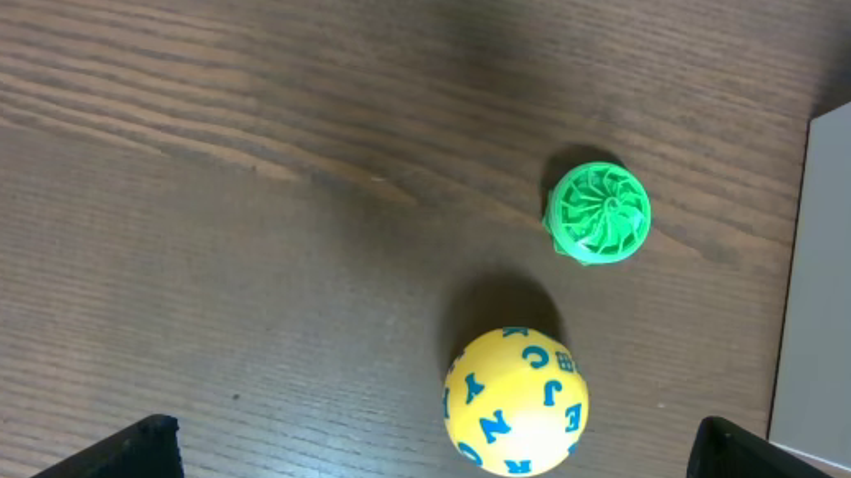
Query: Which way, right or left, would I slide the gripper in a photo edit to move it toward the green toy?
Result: right
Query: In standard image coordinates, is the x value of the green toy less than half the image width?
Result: no
